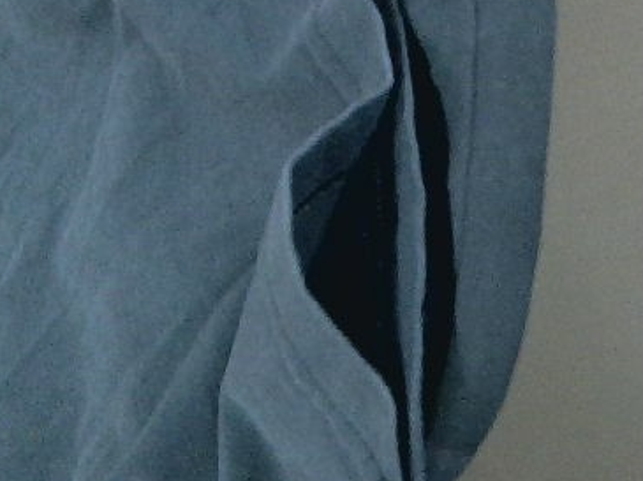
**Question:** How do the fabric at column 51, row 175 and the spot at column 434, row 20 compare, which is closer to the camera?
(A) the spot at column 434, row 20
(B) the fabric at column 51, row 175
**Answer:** (A)

